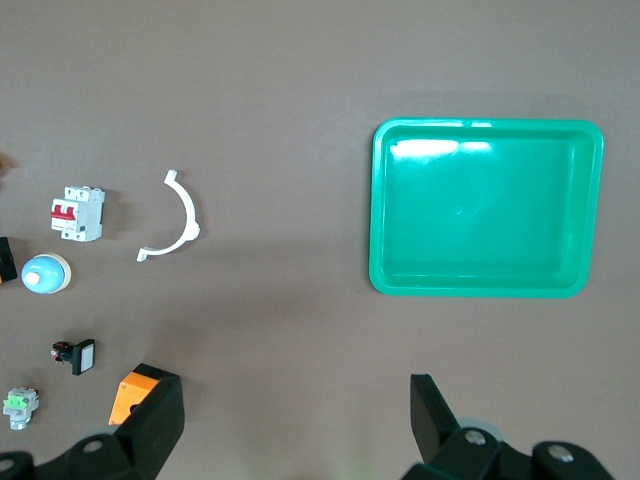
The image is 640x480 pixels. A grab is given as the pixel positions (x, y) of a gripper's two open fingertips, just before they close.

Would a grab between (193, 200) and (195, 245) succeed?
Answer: No

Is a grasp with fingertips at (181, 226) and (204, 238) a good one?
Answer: Yes

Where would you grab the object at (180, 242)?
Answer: [[181, 226], [205, 236]]

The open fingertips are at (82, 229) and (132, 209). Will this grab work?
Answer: No

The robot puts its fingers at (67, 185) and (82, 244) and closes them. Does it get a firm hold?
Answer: Yes

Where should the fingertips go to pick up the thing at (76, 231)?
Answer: [[50, 207], [104, 220]]

